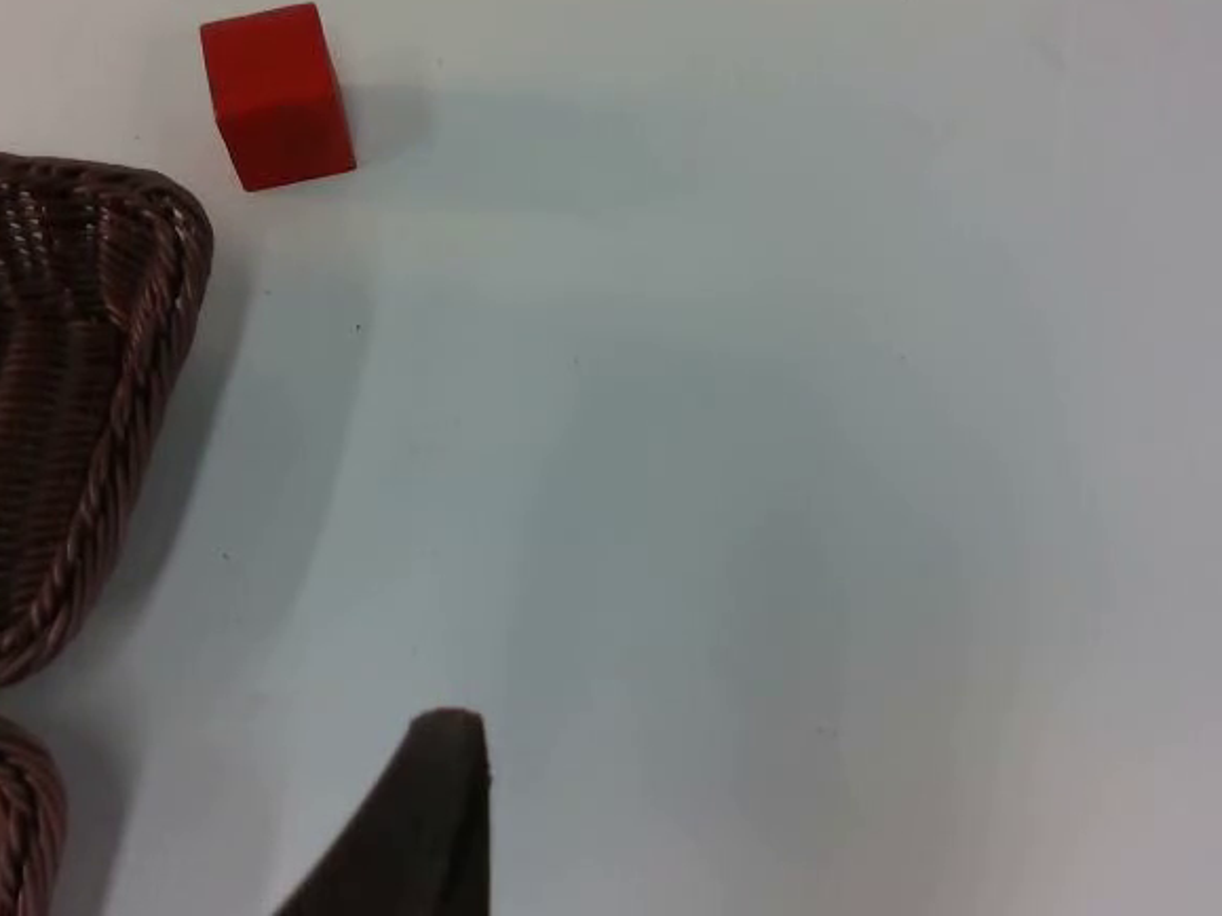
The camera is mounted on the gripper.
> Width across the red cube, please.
0.050 m
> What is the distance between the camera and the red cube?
0.508 m
